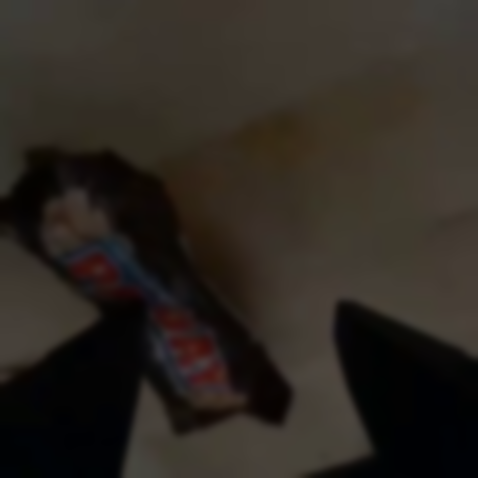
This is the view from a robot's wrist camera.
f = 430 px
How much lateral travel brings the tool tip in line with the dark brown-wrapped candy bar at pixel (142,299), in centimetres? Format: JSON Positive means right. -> {"right_cm": -2.4}
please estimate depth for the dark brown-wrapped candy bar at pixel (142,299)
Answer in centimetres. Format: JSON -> {"result_cm": 9.9}
